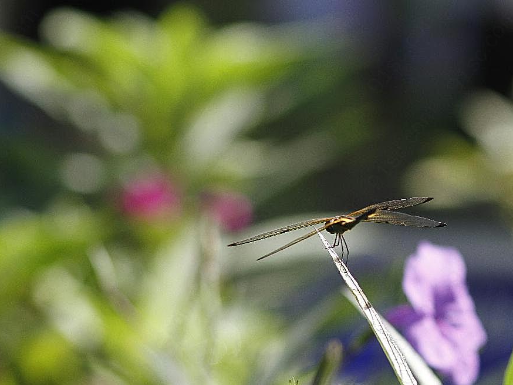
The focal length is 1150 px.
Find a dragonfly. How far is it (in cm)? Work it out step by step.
Pixel: (351, 222)
Edges: (229, 246), (432, 198)
Size in the image = √((432 − 229)² + (246 − 198)²) = 209 px
True size ≈ 6.6 cm
Distance = focal length × true size / size in the image = 1150 × 6.6 / 209 = 36.3 cm
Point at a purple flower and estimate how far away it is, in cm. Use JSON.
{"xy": [440, 314], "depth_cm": 42.5}
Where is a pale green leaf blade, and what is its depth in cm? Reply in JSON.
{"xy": [403, 378], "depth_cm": 33.4}
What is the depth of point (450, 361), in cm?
40.0
